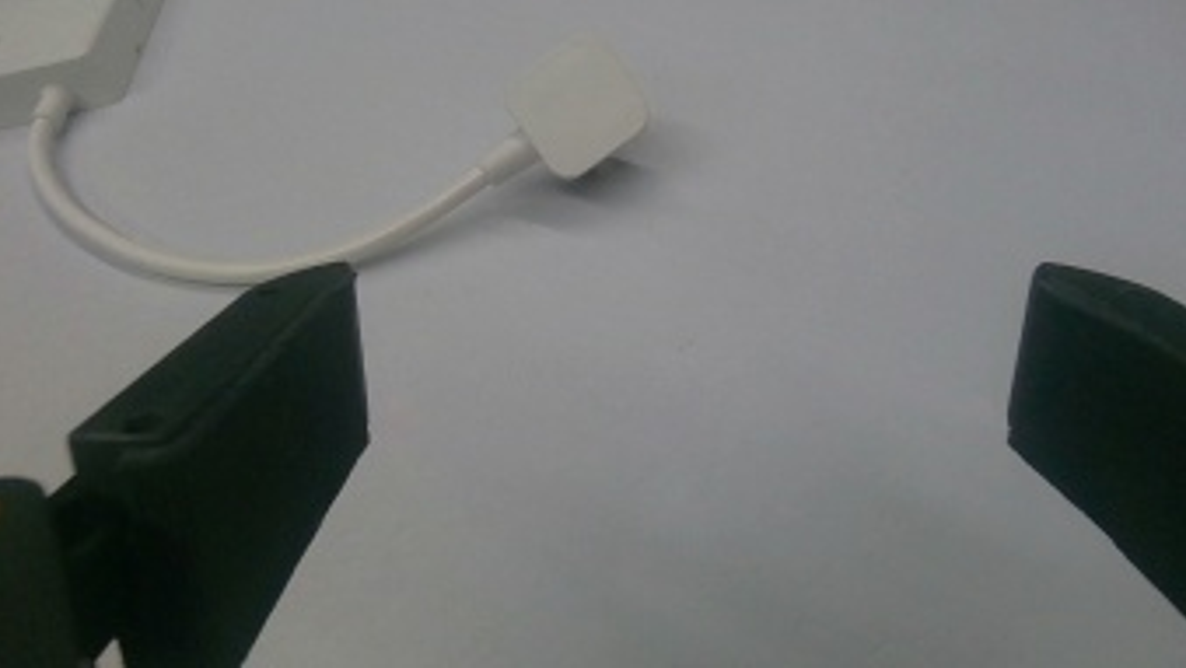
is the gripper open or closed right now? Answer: it's open
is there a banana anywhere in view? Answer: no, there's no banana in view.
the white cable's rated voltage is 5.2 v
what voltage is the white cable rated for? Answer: 5.2 v
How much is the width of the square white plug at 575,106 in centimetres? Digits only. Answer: 3.9
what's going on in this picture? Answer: two dark gripper fingers reach over a pale surface where a white cable with a squarish end lies, joined to a white object in the top left corner.
